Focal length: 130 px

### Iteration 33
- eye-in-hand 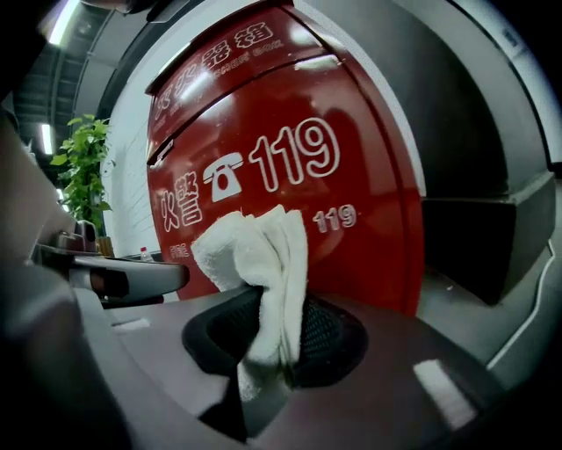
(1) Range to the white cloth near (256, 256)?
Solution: 9.4 cm
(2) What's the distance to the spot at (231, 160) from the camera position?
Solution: 11.6 cm

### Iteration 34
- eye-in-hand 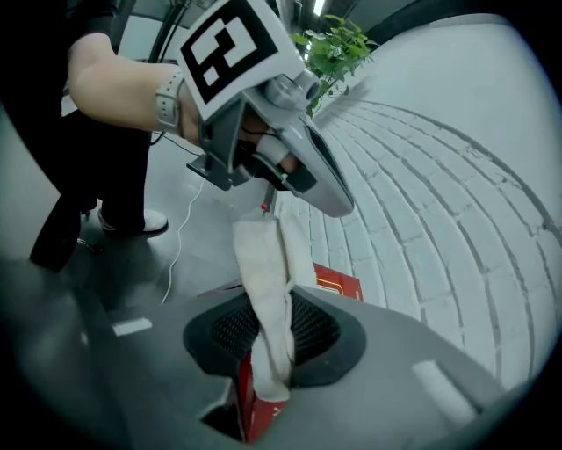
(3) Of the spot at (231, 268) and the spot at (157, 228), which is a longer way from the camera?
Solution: the spot at (231, 268)
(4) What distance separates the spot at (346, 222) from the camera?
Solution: 38.0 cm
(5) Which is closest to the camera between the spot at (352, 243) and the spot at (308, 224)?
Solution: the spot at (352, 243)
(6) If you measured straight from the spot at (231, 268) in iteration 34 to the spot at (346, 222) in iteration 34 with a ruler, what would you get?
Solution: 55.3 cm
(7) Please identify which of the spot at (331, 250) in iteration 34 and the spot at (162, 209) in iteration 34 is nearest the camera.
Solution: the spot at (331, 250) in iteration 34
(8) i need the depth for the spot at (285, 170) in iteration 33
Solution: 10.3 cm
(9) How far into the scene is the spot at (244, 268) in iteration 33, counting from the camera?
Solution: 9.5 cm
